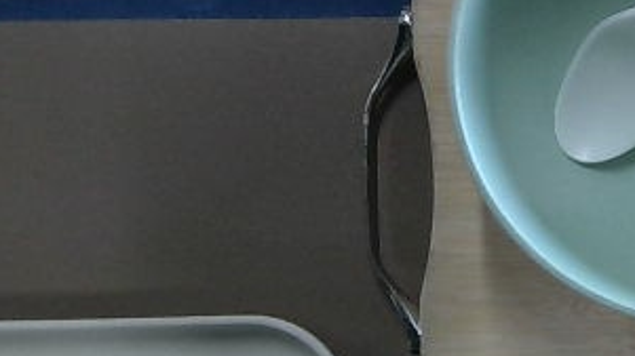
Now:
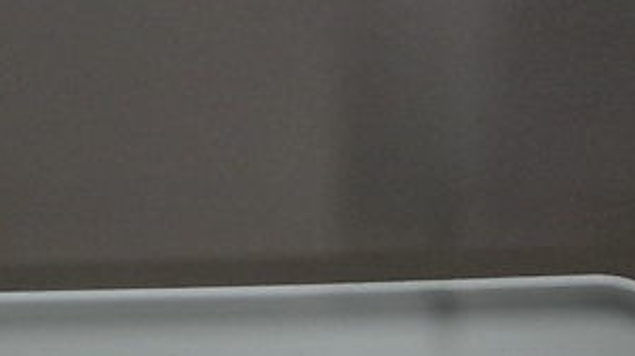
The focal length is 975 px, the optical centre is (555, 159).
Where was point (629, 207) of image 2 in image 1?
[286, 258]
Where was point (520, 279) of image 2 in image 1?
[197, 314]
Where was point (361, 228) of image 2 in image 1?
[74, 271]
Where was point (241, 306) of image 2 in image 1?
out of view
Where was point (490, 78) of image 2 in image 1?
[178, 154]
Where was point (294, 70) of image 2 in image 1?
[19, 142]
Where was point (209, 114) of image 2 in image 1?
out of view
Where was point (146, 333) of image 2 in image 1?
out of view
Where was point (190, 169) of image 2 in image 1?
out of view
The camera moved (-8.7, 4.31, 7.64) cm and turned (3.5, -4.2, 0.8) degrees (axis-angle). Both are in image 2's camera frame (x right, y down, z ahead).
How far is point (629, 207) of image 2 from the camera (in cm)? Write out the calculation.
Same point in image 1: (286, 258)
Lens distortion: small
Without the rotation = (286, 258) rotated by (-3.5, 4.2, -0.8) degrees = (361, 320)
Disparity in x = 361 - 629 = -268 px
Pixels from centre = 361 - 555 = -194 px
Depth = (focal length * move right - pixels from centre * move ahead) / disparity = (975 * (-8.7) - (-194) * 7.64) / (-268) = (-8482.5 - (-1482.16)) / (-268) = -7000.34 / (-268) = 26.1 cm
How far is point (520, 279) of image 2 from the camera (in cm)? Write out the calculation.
Same point in image 1: (197, 314)
Lens distortion: small
Without the rotation = (197, 314) rotated by (-3.5, 4.2, -0.8) degrees = (275, 376)
Disparity in x = 275 - 520 = -245 px
Pixels from centre = 275 - 555 = -280 px
Depth = (focal length * move right - pixels from centre * move ahead) / disparity = (975 * (-8.7) - (-280) * 7.64) / (-245) = (-8482.5 - (-2139.2)) / (-245) = -6343.3 / (-245) = 25.9 cm
